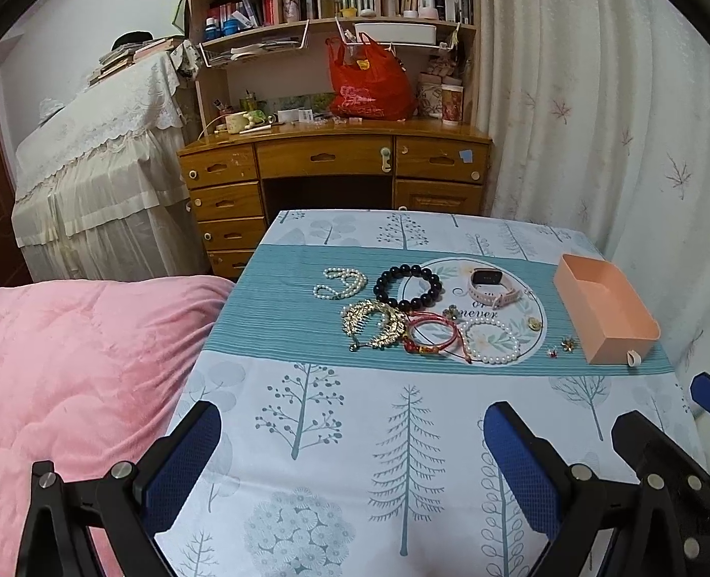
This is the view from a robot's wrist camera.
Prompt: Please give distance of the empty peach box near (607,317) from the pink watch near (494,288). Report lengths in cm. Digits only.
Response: 19.4

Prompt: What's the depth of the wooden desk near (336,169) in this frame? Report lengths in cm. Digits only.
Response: 106.3

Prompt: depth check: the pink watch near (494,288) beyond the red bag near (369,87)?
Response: no

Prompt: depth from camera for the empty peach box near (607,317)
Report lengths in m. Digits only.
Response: 0.352

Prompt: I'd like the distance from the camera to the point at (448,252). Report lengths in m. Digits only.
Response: 0.480

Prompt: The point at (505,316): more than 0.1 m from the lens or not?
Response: yes

